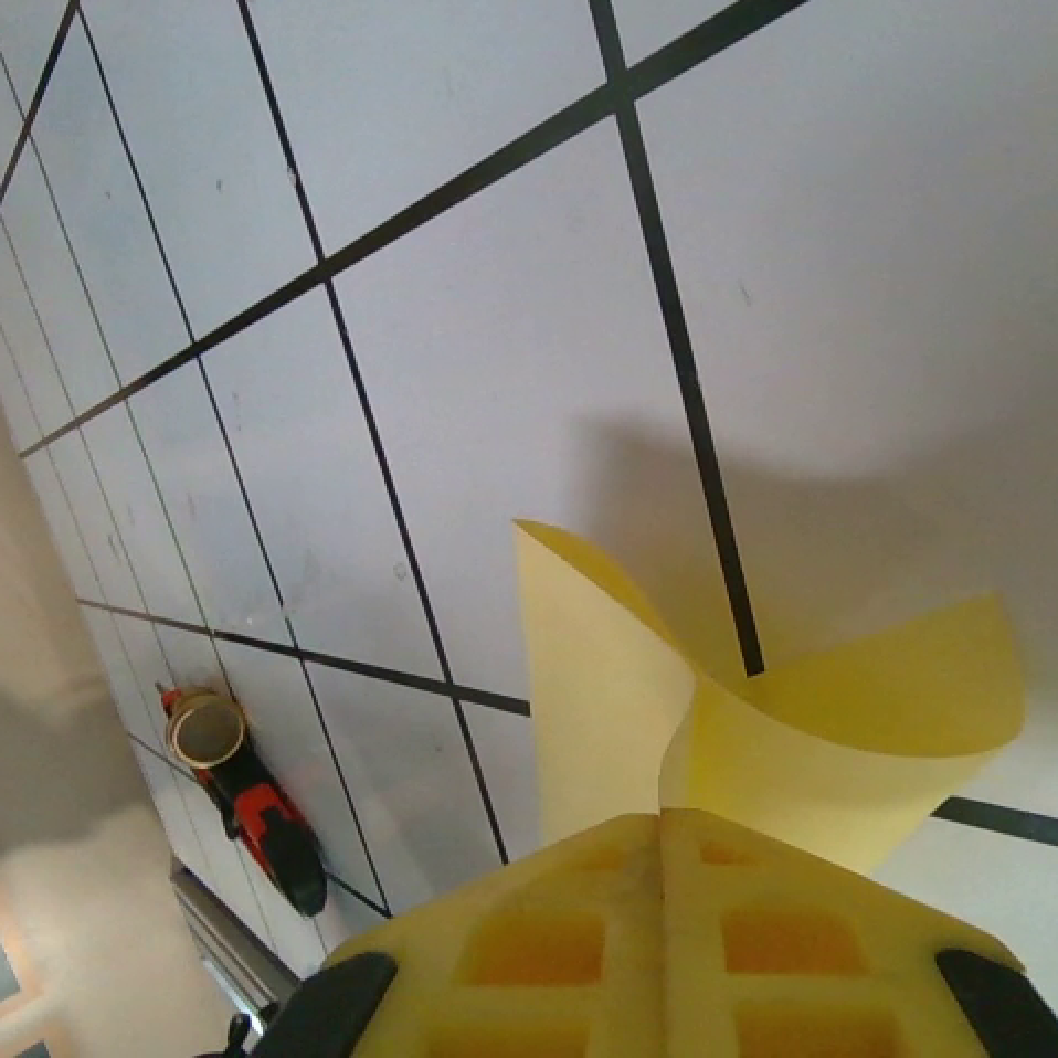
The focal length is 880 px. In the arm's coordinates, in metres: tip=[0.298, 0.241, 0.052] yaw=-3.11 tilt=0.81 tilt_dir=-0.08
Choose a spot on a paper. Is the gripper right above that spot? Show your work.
Paper: pixel (862, 727)
Spot straight below the gripper: (814, 749)
Error right in the image ≈ 0.002 m
Error up in the image ≈ 0.002 m
Image right, in the arm's axes = (cos(yaw), sin(yaw)) = (cos(-3.11), sin(-3.11)) = (-1.000, -0.032)
Image up, in the arm's axes = (-sin(yaw), cos(yaw)) = (0.032, -1.000)
Move = error right × image right + error up × image up = 0.002 × (-1.000, -0.032) + 0.002 × (0.032, -1.000) = (-0.002, -0.002) m
New position = tip + move = (0.298, 0.241) + (-0.002, -0.002) = (0.296, 0.239) m
Length of the move = √((-0.002)² + (-0.002)²) = 0.003 m
Lined up (within 0.02 m)? 0.003 < 0.02, so yes
